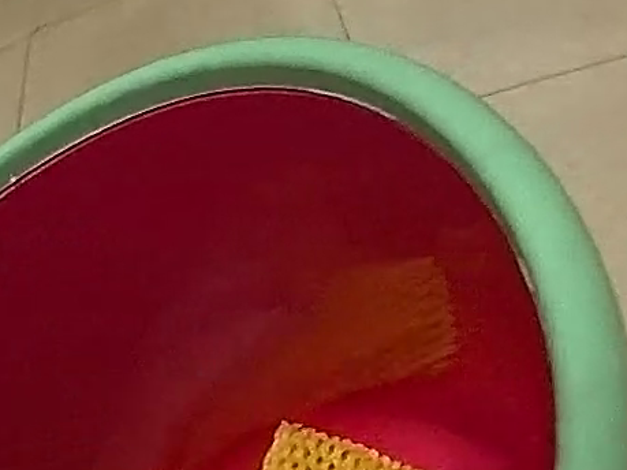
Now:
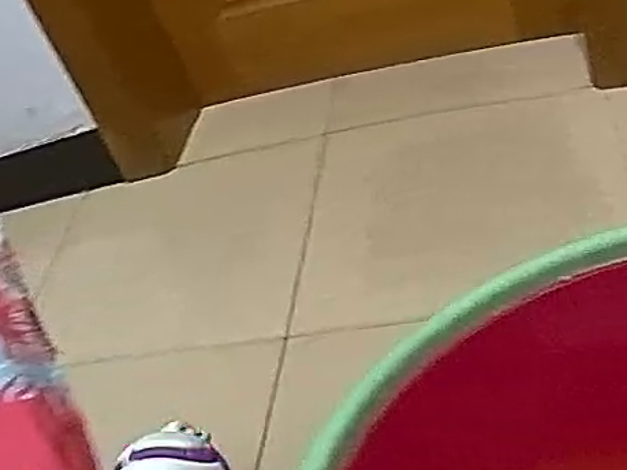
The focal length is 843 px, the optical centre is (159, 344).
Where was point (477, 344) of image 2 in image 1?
out of view
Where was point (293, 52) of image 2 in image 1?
out of view
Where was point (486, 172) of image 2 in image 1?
[190, 42]
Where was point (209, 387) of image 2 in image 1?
out of view
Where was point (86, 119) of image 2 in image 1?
out of view
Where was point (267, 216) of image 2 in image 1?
out of view
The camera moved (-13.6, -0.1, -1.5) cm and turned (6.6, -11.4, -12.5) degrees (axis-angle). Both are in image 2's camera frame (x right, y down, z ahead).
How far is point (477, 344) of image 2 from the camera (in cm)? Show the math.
Same point in image 1: out of view, so can't triangulate
Depth: about 30.1 cm
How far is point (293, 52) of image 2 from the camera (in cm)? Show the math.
Same point in image 1: out of view, so can't triangulate
Depth: about 153.1 cm
